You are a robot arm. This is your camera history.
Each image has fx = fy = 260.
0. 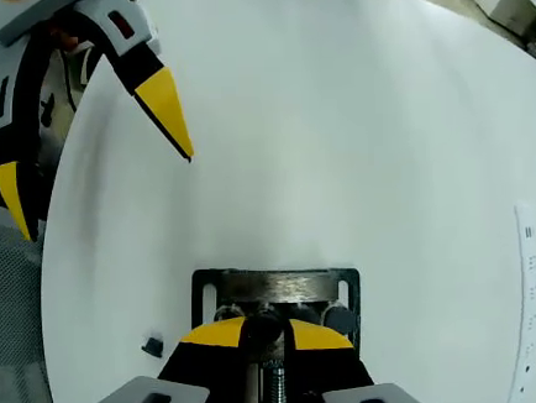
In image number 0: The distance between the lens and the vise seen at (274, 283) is 0.16 metres.
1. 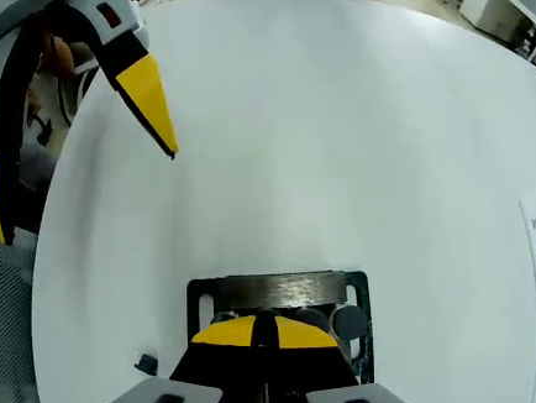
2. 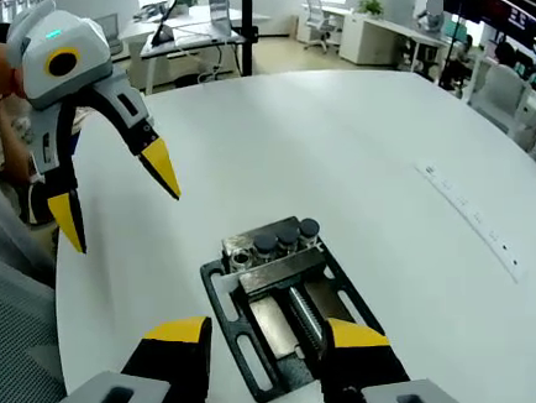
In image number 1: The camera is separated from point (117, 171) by 0.23 metres.
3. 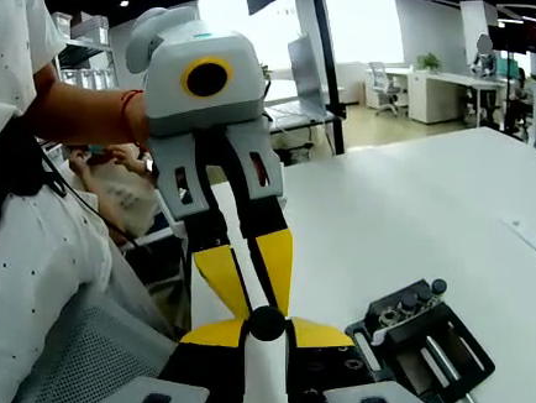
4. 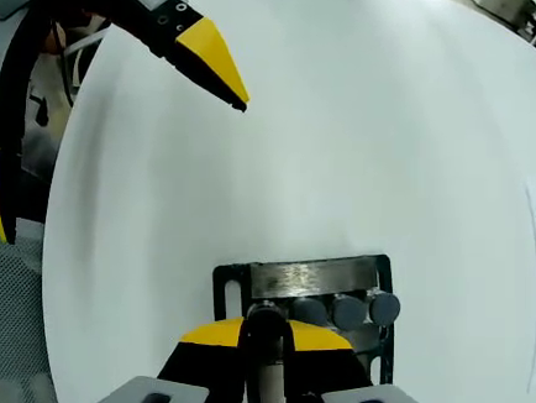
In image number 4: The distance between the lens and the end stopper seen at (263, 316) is 0.12 metres.
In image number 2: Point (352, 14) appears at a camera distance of 3.01 metres.
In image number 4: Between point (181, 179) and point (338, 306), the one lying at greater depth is point (181, 179).
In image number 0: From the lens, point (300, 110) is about 0.25 metres away.
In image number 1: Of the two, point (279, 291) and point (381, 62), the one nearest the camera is point (279, 291).
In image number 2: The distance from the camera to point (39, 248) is 0.31 metres.
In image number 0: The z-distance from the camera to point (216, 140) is 0.24 metres.
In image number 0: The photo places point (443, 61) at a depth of 0.30 metres.
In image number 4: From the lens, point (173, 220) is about 0.20 metres away.
